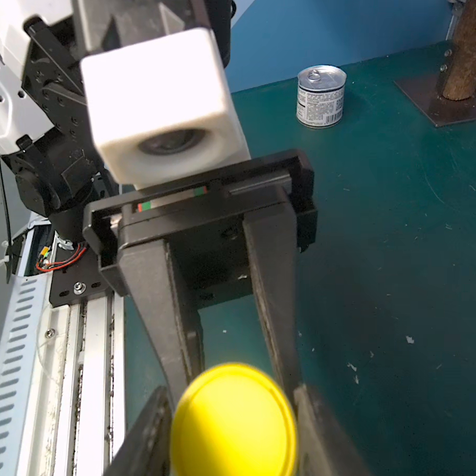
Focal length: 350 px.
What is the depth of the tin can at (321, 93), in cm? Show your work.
True span ≈ 9.6 cm
Edges: (320, 128), (322, 65)
Span in pixels = √((322 - 320)² + (128 - 65)²) = 63 px
Distance = focal length · true span / span in pixels = 350 · 9.6 / 63 = 53.3 cm
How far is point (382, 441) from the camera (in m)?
0.277
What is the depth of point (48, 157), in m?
0.356
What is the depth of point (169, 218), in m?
0.157
